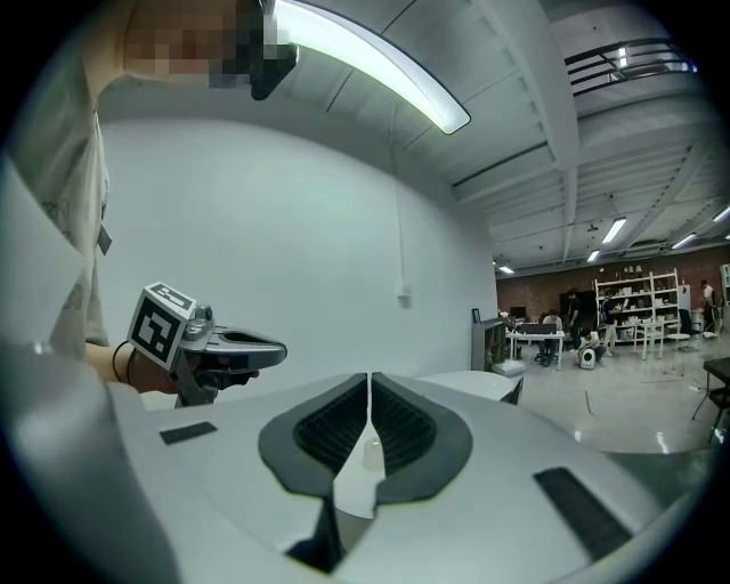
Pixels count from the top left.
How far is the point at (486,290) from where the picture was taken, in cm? 191.7 cm from the camera.
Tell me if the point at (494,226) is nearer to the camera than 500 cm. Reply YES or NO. YES
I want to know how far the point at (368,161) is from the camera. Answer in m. Depth: 1.024 m.
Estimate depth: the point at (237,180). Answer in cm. Somewhere near 58.9 cm.
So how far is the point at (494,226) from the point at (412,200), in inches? It comes to 94.9 in.
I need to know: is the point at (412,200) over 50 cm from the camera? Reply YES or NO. YES
